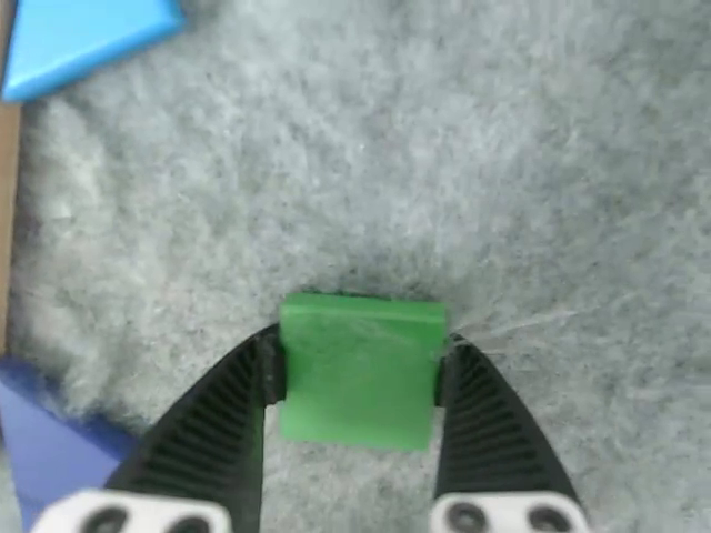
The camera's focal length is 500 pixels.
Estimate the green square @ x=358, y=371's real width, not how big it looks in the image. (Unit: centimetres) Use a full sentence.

The green square @ x=358, y=371 has a width of 3.2 cm.

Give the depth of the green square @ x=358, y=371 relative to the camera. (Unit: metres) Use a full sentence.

The range from the camera to the green square @ x=358, y=371 is 0.108 m.

